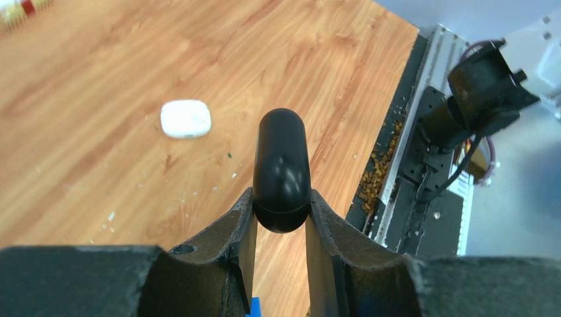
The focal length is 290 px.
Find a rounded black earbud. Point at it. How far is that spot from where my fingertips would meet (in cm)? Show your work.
Where the fingertips would meet: pixel (282, 194), depth: about 14.9 cm
Rounded black earbud: pixel (281, 171), depth: about 11.8 cm
Forward = object depth - fingertip depth = 11.8 - 14.9 = -3.1 cm
Right of the fingertips: about 0.0 cm
Down from the fingertips: about -1.3 cm
Straight-line distance = sqrt(forward^2 + right^2 + down^2) = sqrt((-3.1)^2 + 0.0^2 + (-1.3)^2) = 3.4 cm
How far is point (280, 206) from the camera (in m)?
0.11
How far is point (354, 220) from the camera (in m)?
0.36
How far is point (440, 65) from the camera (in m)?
0.54
